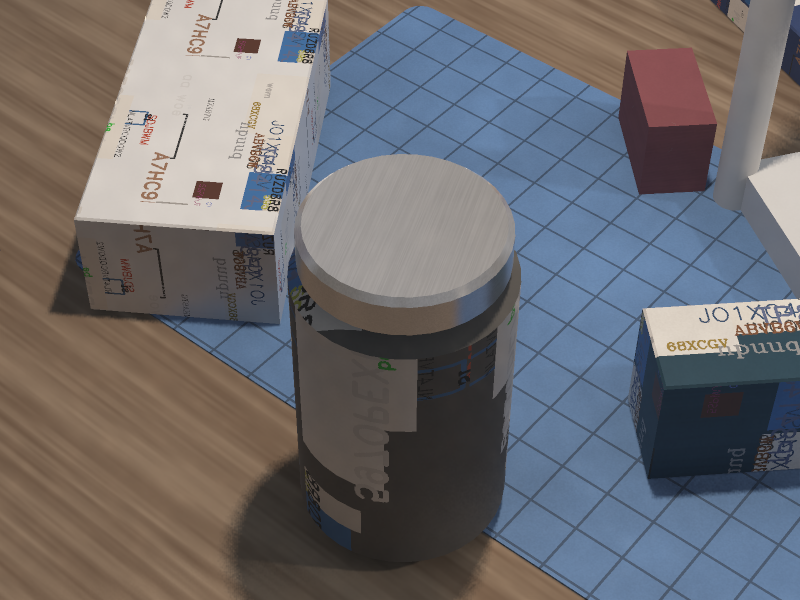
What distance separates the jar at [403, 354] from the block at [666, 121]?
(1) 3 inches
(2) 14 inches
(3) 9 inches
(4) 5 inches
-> (3)
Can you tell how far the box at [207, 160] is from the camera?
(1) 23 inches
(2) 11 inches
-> (1)
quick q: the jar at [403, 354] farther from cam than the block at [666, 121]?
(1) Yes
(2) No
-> (2)
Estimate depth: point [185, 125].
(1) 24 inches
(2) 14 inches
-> (1)
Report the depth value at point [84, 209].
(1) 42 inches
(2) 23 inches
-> (2)
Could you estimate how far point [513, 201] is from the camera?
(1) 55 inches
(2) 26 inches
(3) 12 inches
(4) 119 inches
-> (2)
